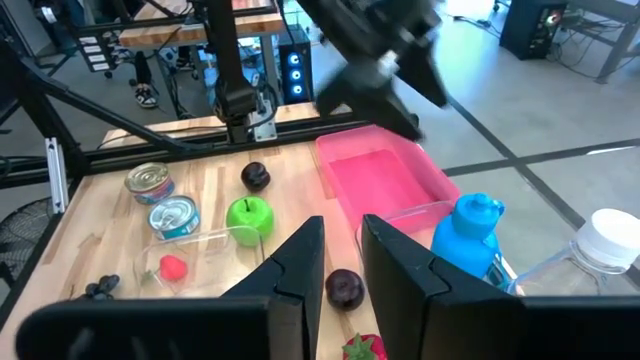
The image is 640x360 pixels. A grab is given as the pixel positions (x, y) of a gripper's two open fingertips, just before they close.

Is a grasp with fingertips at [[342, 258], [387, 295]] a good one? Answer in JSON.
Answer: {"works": false, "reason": "misses"}

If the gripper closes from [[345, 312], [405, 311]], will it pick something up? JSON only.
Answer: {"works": false, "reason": "finger_hits_object"}

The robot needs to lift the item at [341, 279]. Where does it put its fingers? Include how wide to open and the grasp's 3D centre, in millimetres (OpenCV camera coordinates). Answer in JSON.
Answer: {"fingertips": [[322, 294], [371, 296]], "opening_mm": 70, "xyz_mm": [40, 169, 466]}

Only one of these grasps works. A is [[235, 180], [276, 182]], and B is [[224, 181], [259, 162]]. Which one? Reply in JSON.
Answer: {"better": "A", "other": "misses"}

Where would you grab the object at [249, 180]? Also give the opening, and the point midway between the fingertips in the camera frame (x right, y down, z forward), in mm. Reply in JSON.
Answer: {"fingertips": [[237, 184], [274, 176]], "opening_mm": 75, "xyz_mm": [-126, 7, 661]}

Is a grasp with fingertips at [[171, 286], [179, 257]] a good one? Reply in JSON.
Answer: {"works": true}

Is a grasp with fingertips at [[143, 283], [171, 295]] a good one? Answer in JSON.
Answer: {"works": false, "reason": "misses"}

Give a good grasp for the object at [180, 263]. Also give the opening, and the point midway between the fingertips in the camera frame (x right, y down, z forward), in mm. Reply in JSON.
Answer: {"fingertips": [[156, 282], [191, 261]], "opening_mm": 59, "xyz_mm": [-231, 151, 521]}

